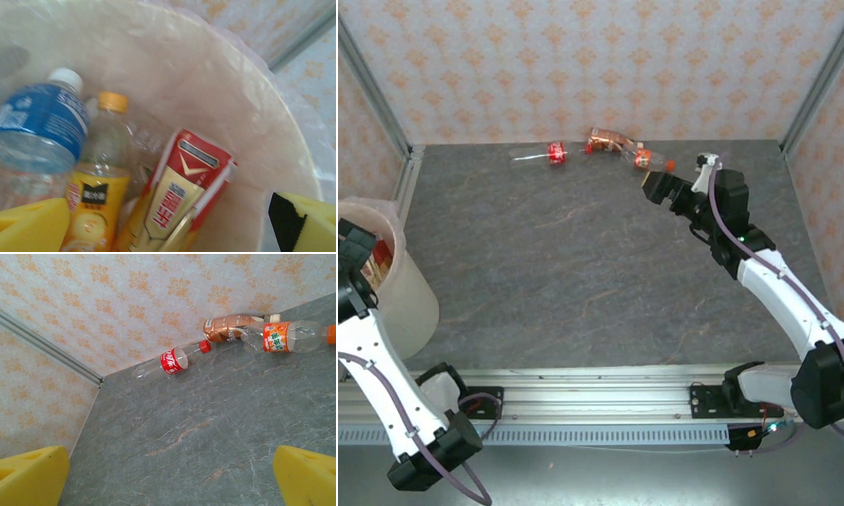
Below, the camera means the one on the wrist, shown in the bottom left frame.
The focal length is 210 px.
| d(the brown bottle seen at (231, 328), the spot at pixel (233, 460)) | 27.2 cm |
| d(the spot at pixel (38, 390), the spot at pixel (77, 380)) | 15.3 cm |
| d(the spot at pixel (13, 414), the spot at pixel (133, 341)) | 46.4 cm |
